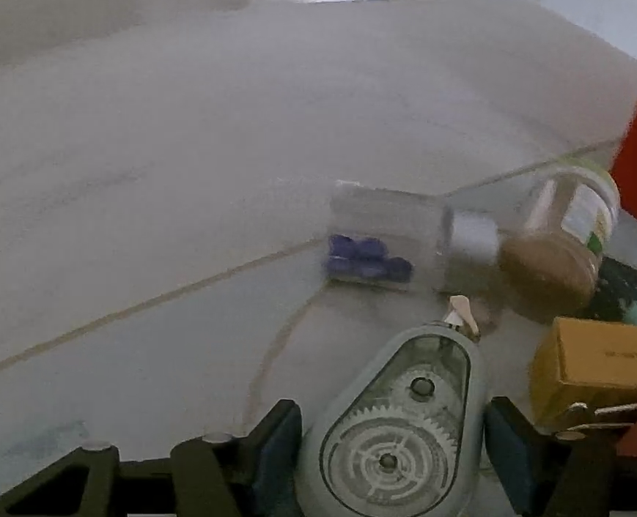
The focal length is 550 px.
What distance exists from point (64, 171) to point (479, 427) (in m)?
0.249

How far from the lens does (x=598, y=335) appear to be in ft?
0.577

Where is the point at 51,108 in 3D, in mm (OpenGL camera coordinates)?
(-179, 100, -325)

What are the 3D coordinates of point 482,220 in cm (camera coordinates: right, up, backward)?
(6.4, 1.5, -20.9)

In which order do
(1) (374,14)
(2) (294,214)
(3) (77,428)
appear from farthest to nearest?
(1) (374,14)
(2) (294,214)
(3) (77,428)

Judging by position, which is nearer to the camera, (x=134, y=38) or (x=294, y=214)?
(x=294, y=214)

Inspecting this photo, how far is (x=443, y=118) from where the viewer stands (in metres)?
0.339

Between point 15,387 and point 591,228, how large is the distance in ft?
0.779

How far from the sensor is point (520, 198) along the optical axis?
0.928 ft

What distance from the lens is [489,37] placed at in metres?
0.455

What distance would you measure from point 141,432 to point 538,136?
295 mm

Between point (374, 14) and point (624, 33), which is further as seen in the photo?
point (624, 33)

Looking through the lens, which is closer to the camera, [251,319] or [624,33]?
[251,319]

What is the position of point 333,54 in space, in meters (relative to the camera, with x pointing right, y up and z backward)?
(0.009, 0.153, -0.394)

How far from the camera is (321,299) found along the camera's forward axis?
0.224 meters

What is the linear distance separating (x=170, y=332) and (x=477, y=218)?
128 mm

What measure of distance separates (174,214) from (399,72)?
0.695 ft

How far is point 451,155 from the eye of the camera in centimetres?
30.8

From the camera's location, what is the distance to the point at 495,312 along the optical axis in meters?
0.224

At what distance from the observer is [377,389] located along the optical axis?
0.146 meters

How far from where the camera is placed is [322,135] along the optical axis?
0.312 meters

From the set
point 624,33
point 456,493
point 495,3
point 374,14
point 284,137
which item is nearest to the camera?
point 456,493

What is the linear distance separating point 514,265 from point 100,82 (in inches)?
11.80
